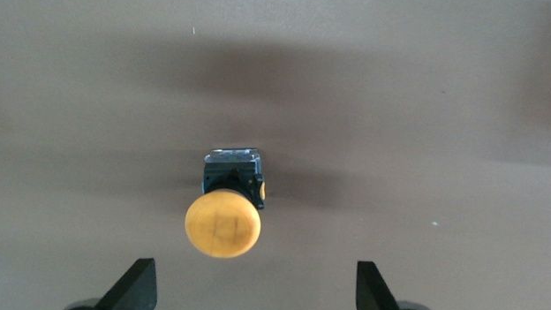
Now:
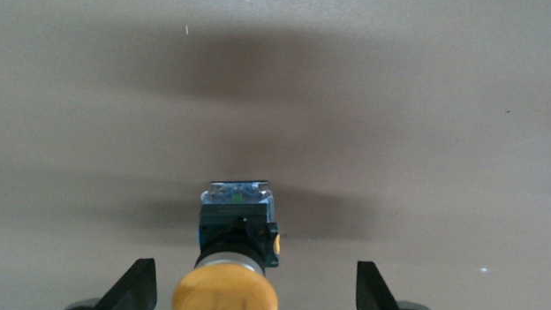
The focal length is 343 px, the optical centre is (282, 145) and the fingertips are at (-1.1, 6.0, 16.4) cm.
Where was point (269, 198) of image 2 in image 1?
[257, 159]
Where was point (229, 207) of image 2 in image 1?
[226, 164]
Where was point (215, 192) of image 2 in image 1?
[215, 156]
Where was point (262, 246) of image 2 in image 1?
[251, 192]
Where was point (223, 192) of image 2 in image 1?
[222, 156]
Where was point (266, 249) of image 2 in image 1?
[254, 194]
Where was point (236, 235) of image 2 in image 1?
[231, 180]
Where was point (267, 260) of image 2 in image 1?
[255, 202]
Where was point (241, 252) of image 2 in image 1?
[235, 189]
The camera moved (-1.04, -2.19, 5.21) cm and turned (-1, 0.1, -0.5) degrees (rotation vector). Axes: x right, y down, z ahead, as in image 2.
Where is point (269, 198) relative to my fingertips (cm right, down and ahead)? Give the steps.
Match in image 1: (257, 159)
Lens distortion: small
With the camera's turn undone = (257, 159) rotated by (1, -0.1, 0.5) degrees = (256, 153)
Disparity in y = 153 - 198 = -45 px
Pixels from centre = 153 - 145 = 8 px
Depth = (focal length * move down - pixels from centre * move ahead) / disparity = (343 * (-2.19) - 8 * 5.21) / (-45) = (-751.17 - 41.68) / (-45) = -792.85 / (-45) = 17.6 cm
Right of the camera = (x - centre x) * depth / focal length = (269 - 282) * 17.6 / 343 = -0.7 cm
Down from the camera = (y - centre y) * depth / focal length = (198 - 145) * 17.6 / 343 = 2.7 cm
From the fingertips = (right, down, depth) - fingertips = (-0.7, 2.7, 17.6) - (-1.1, 6.0, 16.4) = (0.4, -3.3, 1.2) cm
Between the fingers? no
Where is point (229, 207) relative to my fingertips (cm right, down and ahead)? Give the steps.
Match in image 1: (226, 164)
Lens distortion: small
With the camera's turn undone = (226, 164) rotated by (1, -0.1, 0.5) degrees = (225, 158)
Disparity in y = 158 - 207 = -49 px
Pixels from centre = 158 - 145 = 13 px
Depth = (focal length * move down - pixels from centre * move ahead) / disparity = (343 * (-2.19) - 13 * 5.21) / (-49) = (-751.17 - 67.73) / (-49) = -818.9 / (-49) = 16.7 cm
Right of the camera = (x - centre x) * depth / focal length = (229 - 282) * 16.7 / 343 = -2.6 cm
Down from the camera = (y - centre y) * depth / focal length = (207 - 145) * 16.7 / 343 = 3.0 cm
From the fingertips = (right, down, depth) - fingertips = (-2.6, 3.0, 16.7) - (-1.1, 6.0, 16.4) = (-1.5, -3.0, 0.3) cm
Between the fingers? no
